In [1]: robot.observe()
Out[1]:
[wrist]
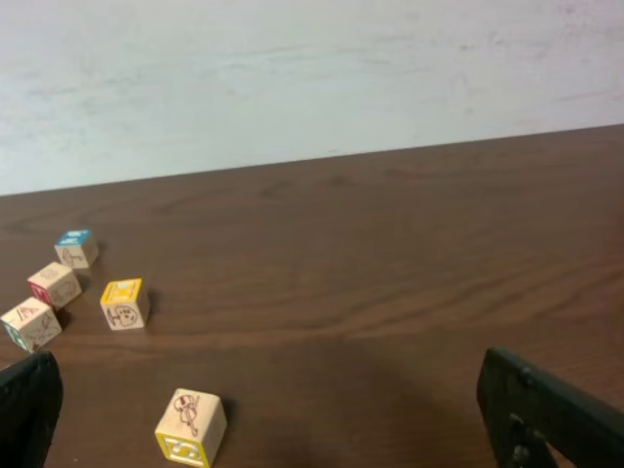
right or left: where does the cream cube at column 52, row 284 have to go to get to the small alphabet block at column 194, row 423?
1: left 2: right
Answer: 2
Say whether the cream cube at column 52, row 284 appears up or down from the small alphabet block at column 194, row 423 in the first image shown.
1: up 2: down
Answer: 1
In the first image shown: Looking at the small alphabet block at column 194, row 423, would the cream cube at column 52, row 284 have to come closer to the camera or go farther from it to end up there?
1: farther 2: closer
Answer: 2
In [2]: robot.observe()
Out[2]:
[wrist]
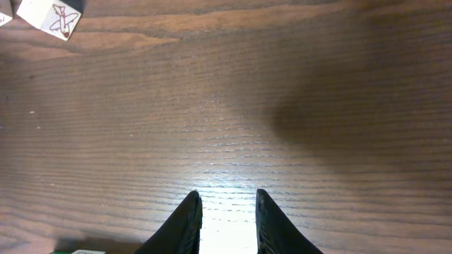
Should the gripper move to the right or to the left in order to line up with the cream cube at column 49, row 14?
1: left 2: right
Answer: 1
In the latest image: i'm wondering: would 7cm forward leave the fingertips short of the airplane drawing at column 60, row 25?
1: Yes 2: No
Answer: 1
